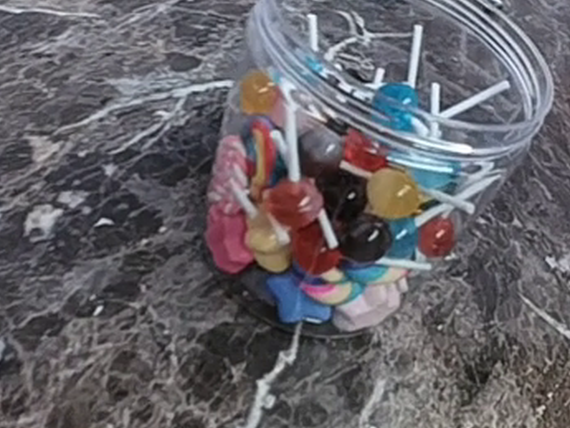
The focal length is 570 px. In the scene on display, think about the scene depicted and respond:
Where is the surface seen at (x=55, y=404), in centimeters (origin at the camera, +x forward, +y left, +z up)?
(15.2, 6.7, -5.6)

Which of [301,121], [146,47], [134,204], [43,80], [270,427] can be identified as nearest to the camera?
[301,121]

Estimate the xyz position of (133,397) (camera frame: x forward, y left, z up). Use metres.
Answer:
(0.160, 0.045, -0.055)

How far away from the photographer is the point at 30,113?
219 mm

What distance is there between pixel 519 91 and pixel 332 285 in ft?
0.263

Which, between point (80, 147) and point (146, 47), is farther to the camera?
point (146, 47)

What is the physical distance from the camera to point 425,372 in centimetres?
19.1

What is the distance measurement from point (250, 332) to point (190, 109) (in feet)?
0.351

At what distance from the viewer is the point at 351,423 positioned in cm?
17.3

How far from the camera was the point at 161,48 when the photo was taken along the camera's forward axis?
0.265m

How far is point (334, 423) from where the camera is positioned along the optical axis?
171 millimetres

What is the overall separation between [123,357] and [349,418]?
7.4cm

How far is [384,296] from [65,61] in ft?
0.583

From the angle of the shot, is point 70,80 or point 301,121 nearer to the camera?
point 301,121

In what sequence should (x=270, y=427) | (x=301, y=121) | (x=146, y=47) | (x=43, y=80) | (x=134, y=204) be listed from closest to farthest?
(x=301, y=121) → (x=270, y=427) → (x=134, y=204) → (x=43, y=80) → (x=146, y=47)

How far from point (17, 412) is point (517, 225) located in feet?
0.724

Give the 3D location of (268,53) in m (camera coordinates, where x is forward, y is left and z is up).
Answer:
(0.140, 0.004, 0.041)

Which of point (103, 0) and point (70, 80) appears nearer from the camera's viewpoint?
point (70, 80)

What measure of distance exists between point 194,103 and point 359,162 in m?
0.125

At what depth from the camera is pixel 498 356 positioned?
202mm

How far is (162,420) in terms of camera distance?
0.520ft

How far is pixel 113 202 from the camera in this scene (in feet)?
0.665

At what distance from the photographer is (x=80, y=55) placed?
0.248 m
